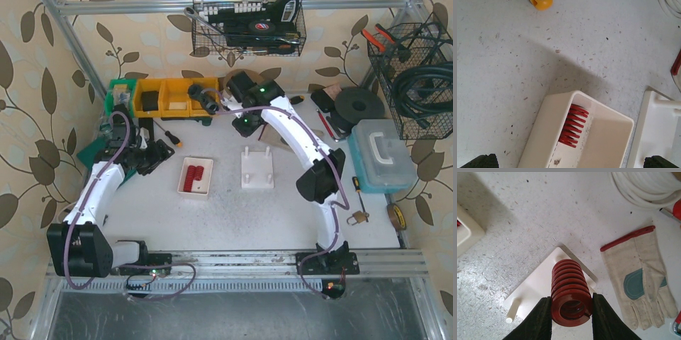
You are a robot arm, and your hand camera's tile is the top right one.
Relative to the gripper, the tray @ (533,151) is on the left.
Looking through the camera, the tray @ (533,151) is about 21.8 centimetres away.
